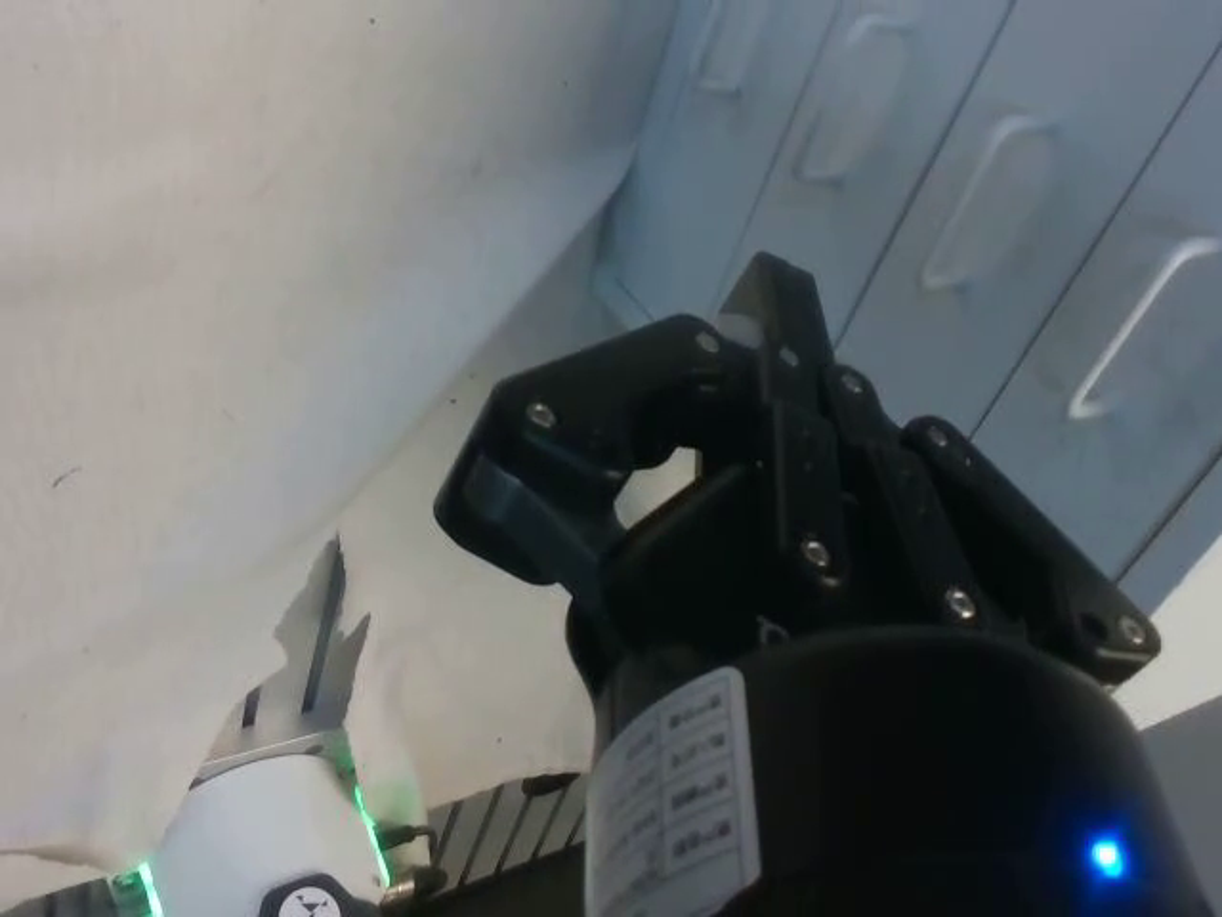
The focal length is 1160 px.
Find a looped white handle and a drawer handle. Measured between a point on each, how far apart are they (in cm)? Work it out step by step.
Looped white handle: pixel (846, 128), depth ≈ 46.5 cm
Drawer handle: pixel (1007, 186), depth ≈ 40.5 cm
Offset across the image ≈ 5.8 cm
Depth offset = 46.5 − 40.5 = 6.0 cm
Straight-line distance = √(offset across the image² + depth offset²) = √(5.8² + 6.0²) = 8.3 cm
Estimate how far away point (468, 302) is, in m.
0.589
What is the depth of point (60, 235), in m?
0.475
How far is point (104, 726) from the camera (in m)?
0.684
